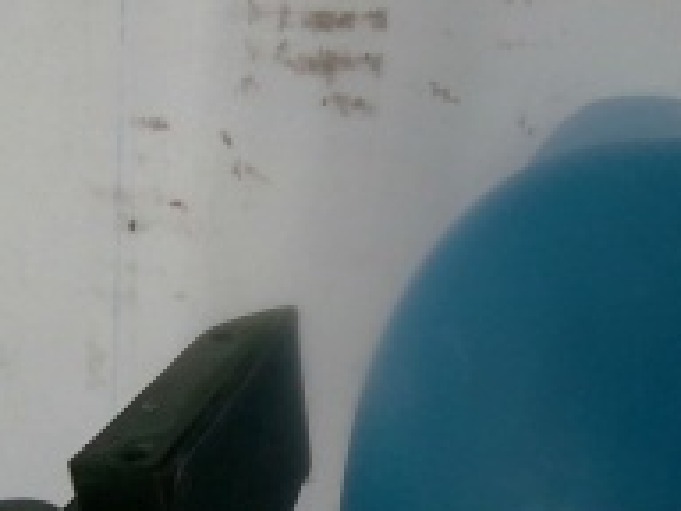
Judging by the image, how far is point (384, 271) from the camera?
23.4 cm

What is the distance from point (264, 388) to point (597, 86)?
0.145m

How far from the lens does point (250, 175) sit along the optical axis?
0.796 ft

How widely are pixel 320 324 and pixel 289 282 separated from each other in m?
0.016

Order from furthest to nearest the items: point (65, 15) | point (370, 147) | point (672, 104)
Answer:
point (65, 15)
point (370, 147)
point (672, 104)

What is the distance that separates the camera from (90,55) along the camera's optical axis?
25.2 cm

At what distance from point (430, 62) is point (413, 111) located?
0.015 m

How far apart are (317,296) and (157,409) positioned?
6.40 inches

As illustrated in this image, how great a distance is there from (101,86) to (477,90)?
11.5 cm

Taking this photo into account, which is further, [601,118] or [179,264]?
[179,264]

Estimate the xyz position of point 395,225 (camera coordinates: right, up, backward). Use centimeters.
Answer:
(1.7, 0.9, -23.1)

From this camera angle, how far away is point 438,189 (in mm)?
224

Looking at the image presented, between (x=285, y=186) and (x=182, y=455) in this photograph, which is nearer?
(x=182, y=455)

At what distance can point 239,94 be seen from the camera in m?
0.239

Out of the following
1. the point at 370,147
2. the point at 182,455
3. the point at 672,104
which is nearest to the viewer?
the point at 182,455

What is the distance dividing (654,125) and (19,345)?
0.213 metres

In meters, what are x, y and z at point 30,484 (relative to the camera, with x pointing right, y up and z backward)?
(-0.105, -0.080, -0.284)

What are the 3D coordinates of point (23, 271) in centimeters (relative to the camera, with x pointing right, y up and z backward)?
(-10.0, -0.6, -27.1)

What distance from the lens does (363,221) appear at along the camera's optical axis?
0.234 m

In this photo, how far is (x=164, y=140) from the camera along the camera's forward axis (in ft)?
0.818

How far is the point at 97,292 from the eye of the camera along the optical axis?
0.265 meters

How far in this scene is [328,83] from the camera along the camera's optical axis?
23.0 cm

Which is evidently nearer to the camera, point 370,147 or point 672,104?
point 672,104
